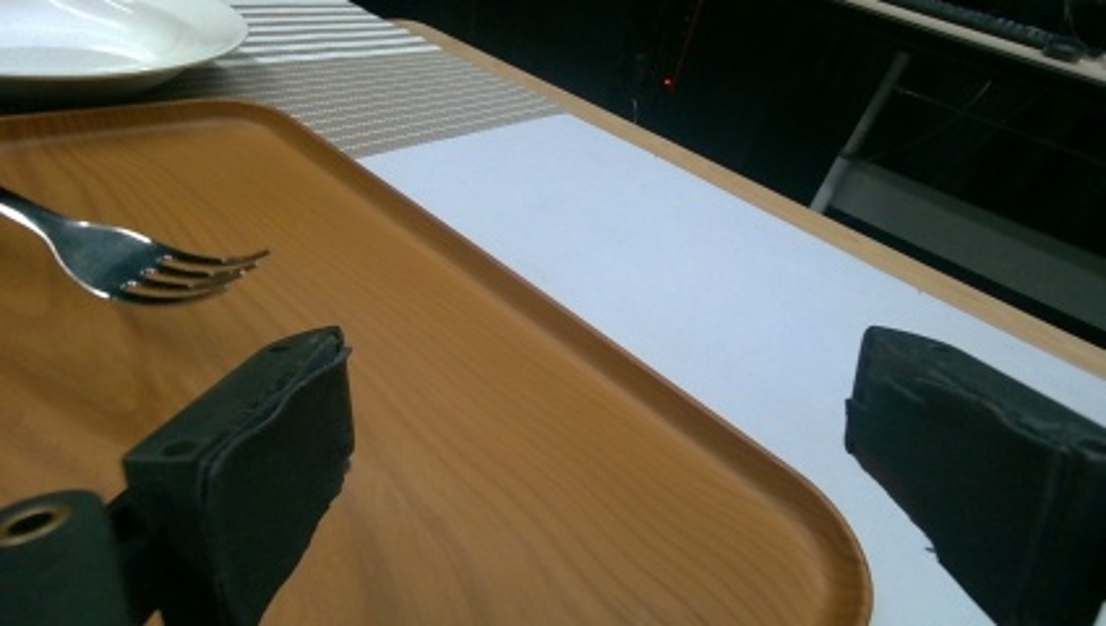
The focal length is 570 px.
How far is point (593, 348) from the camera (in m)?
0.227
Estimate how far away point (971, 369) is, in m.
0.076
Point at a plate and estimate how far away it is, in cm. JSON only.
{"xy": [87, 48], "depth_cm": 35.3}
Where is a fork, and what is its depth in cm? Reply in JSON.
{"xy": [129, 267], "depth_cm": 18.5}
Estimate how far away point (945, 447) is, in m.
0.074
